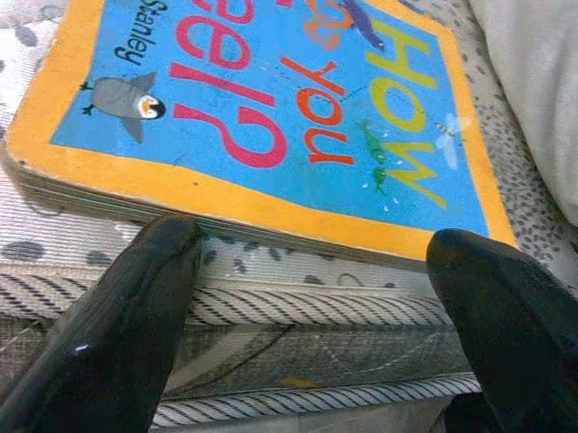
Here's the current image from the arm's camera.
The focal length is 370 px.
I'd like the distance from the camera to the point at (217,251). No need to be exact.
The point at (217,251) appears at a camera distance of 4 in.

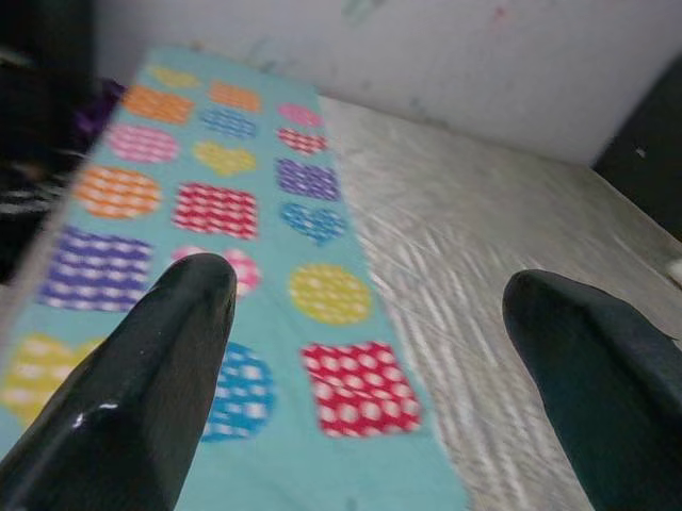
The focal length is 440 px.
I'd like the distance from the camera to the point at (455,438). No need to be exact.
The point at (455,438) appears at a camera distance of 22 in.

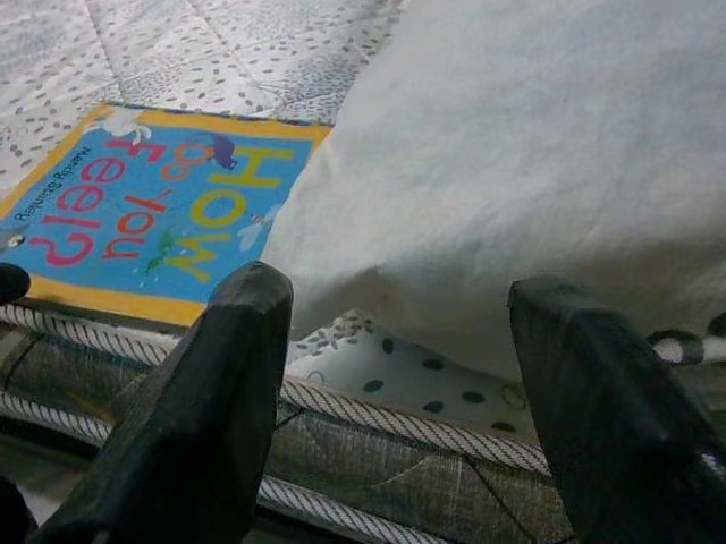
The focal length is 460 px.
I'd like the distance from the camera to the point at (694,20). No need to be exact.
The point at (694,20) appears at a camera distance of 5 in.

